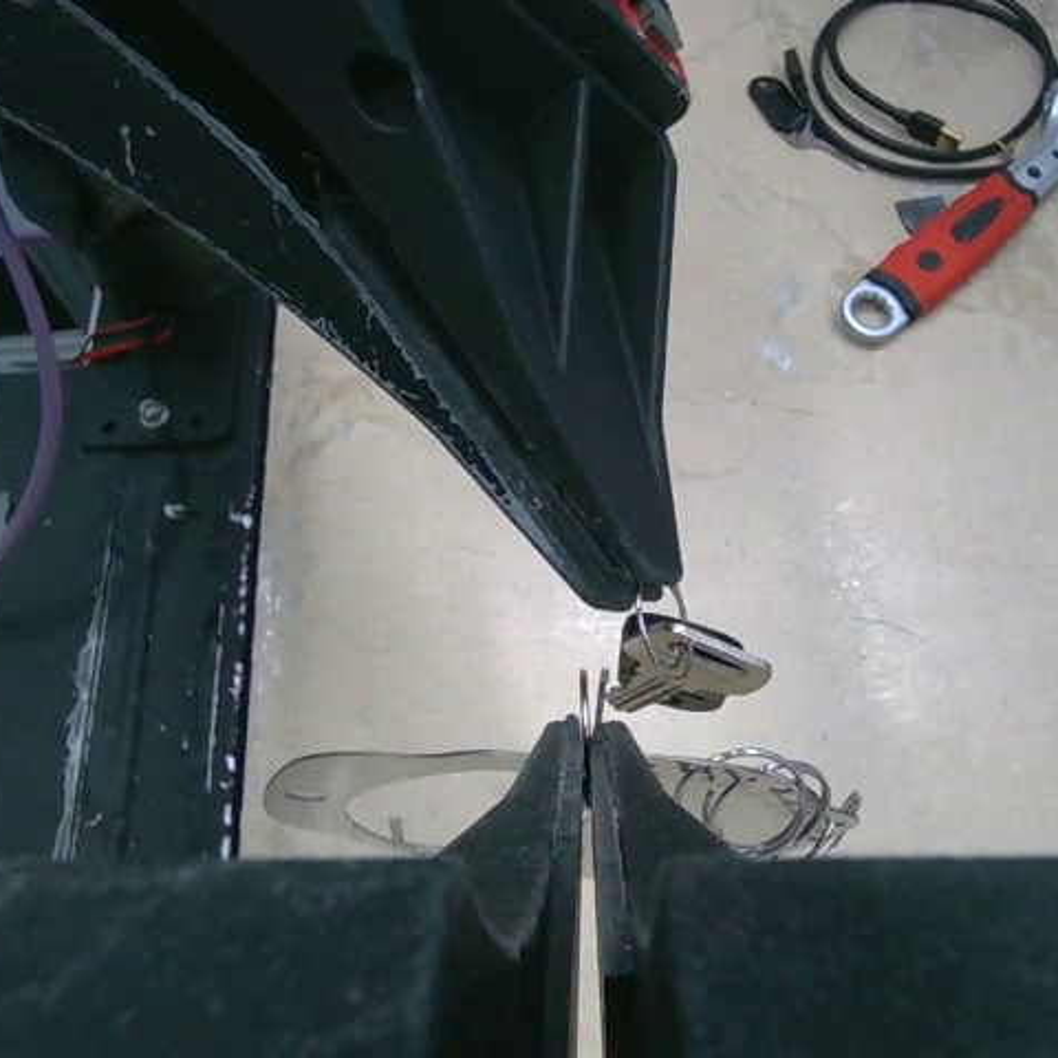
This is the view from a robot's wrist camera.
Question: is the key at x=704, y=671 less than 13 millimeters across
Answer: No

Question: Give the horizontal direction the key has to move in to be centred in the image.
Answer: left

